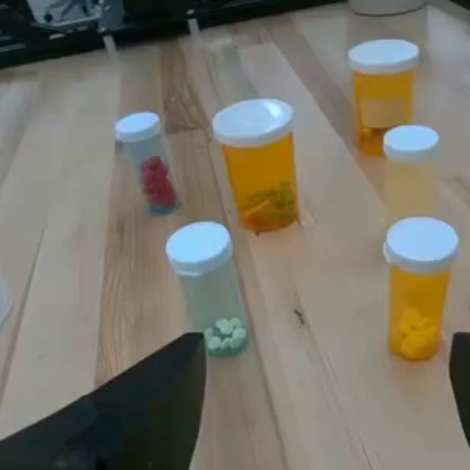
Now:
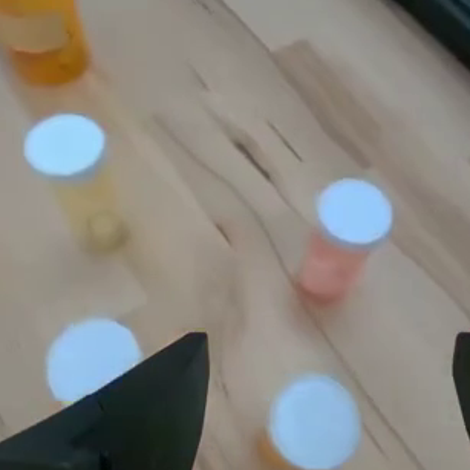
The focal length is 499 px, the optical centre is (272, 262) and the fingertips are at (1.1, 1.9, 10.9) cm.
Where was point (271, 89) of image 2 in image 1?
out of view
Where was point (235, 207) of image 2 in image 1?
out of view
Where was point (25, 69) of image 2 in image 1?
[365, 146]
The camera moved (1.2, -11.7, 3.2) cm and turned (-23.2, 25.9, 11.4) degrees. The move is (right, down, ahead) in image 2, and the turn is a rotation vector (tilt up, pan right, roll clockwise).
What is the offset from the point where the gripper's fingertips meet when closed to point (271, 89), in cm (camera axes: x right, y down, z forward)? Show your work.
In image 1: out of view, so can't triangulate
Depth by eye ~ 28.0 cm
Right of the camera = (x - centre x) * depth / focal length = (271 - 272) * 28.0 / 499 = -0.1 cm
Down from the camera = (y - centre y) * depth / focal length = (89 - 262) * 28.0 / 499 = -9.7 cm
Offset = (right, down, depth) - fingertips = (-0.1, -9.7, 28.0) - (1.1, 1.9, 10.9) = (-1.2, -11.6, 17.1) cm
Between the fingers? no
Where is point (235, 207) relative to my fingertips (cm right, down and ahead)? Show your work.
In image 1: out of view, so can't triangulate
Depth by eye ~ 24.5 cm
Right of the camera = (x - centre x) * depth / focal length = (235 - 272) * 24.5 / 499 = -1.8 cm
Down from the camera = (y - centre y) * depth / focal length = (207 - 262) * 24.5 / 499 = -2.7 cm
Offset = (right, down, depth) - fingertips = (-1.8, -2.7, 24.5) - (1.1, 1.9, 10.9) = (-2.9, -4.6, 13.6) cm
Between the fingers? no
